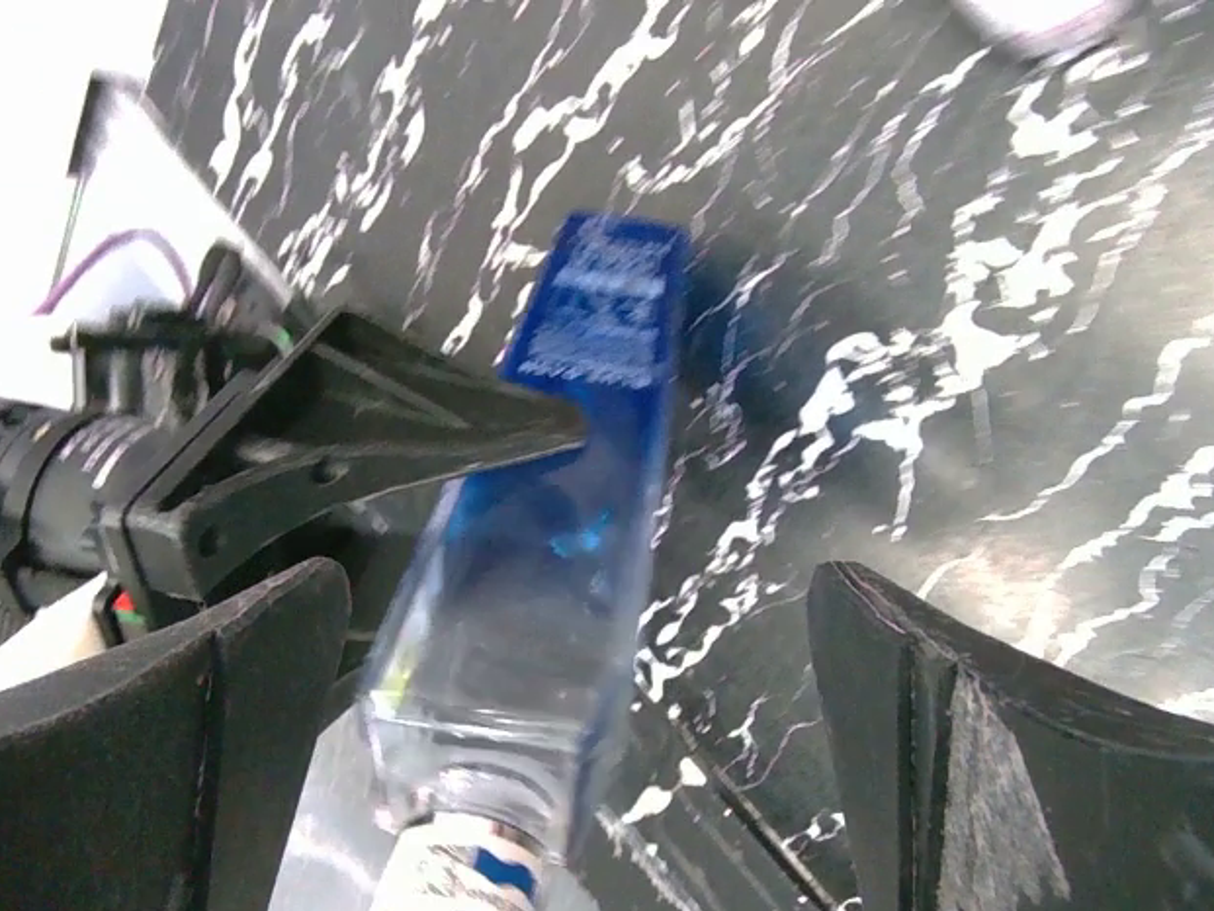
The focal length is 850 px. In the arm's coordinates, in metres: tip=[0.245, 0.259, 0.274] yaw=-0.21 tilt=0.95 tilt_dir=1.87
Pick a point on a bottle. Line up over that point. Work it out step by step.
Bottle: at (497, 689)
Going straight down, the gripper lands at: (931, 476)
Offset right in the picture ≈ -0.036 m
Offset up in the picture ≈ -0.031 m
Picture right, in the arm's axes = (cos(yaw), sin(yaw)) = (cos(-0.21), sin(-0.21)) = (0.978, -0.208)
Picture up, in the arm's axes = (-sin(yaw), cos(yaw)) = (0.208, 0.978)
Move = offset right × picture right + offset up × picture up = -0.036 × (0.978, -0.208) + (-0.031) × (0.208, 0.978) = (-0.042, -0.023) m
Goal = tip + move = (0.245, 0.259) + (-0.042, -0.023) = (0.203, 0.236) m
Length of the move = √((-0.042)² + (-0.023)²) = 0.048 m
Lined up before the move (within 0.02 m)? 0.048 ≥ 0.02, so no
